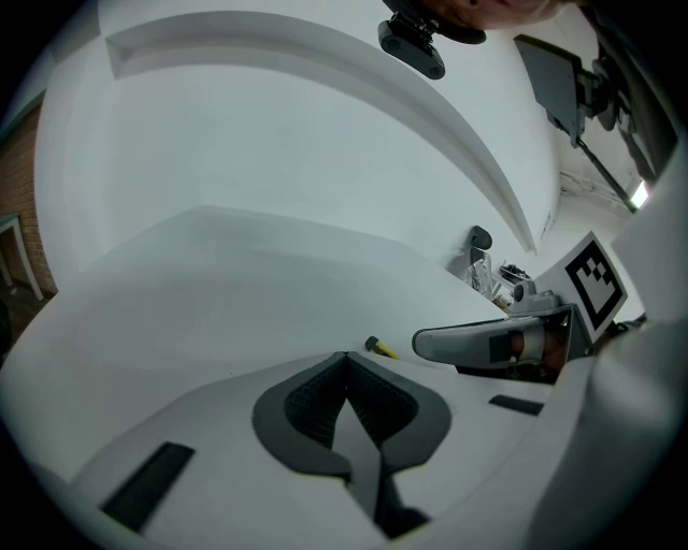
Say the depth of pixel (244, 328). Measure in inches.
I'd estimate 5.9in.
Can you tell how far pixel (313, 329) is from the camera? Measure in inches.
7.1in or so.
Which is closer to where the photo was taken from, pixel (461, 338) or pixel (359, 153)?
Pixel (461, 338) is closer to the camera.
